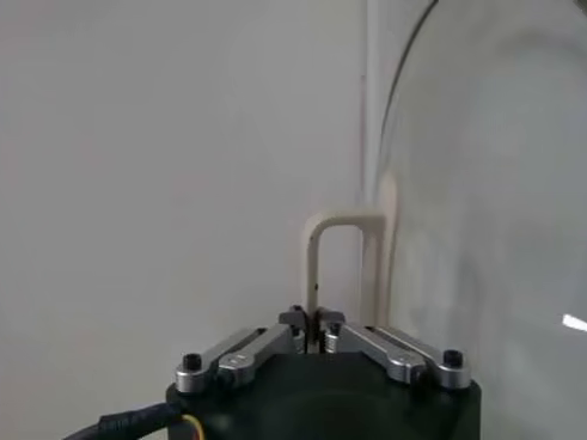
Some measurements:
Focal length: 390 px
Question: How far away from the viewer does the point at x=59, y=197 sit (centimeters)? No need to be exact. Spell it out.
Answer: sixty-two centimetres

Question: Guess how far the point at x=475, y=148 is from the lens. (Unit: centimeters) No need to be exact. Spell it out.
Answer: twenty-two centimetres

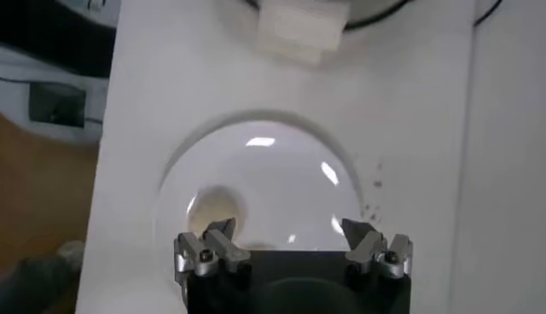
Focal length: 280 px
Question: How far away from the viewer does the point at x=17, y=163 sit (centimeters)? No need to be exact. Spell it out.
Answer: one hundred one centimetres

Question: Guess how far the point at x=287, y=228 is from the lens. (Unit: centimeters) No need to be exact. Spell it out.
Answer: forty-four centimetres

